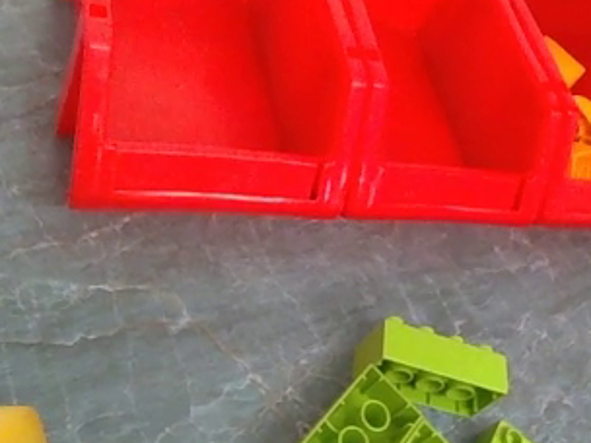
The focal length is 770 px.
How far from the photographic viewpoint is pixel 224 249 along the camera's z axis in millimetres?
362

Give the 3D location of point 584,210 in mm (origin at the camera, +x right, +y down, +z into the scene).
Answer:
(166, -6, 423)

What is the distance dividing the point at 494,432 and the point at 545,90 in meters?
0.180

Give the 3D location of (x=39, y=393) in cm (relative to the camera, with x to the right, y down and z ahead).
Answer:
(-9.1, 6.2, 29.9)

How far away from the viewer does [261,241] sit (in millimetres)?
372

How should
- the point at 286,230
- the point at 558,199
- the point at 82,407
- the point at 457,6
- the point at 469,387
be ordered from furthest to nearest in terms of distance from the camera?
1. the point at 457,6
2. the point at 558,199
3. the point at 286,230
4. the point at 469,387
5. the point at 82,407

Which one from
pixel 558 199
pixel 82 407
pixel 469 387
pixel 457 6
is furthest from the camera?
pixel 457 6

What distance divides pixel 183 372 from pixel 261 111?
0.150 metres

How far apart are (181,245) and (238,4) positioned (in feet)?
0.558

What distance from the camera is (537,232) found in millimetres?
454

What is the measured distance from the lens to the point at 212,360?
331 millimetres

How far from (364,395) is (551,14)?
1.038ft

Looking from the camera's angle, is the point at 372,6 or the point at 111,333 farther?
the point at 372,6

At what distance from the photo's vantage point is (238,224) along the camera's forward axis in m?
0.373

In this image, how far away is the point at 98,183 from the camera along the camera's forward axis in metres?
0.313

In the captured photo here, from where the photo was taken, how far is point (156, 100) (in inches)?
15.34

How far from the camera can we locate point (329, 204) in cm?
35.7

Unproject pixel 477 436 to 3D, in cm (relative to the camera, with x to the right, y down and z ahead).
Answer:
(8.6, 10.1, 35.9)

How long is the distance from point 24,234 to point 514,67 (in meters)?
0.265

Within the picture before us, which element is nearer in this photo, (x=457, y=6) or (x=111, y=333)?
(x=111, y=333)

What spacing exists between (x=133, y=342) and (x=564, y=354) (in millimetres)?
229

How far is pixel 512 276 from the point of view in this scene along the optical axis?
1.394 ft

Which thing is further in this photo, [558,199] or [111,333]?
[558,199]
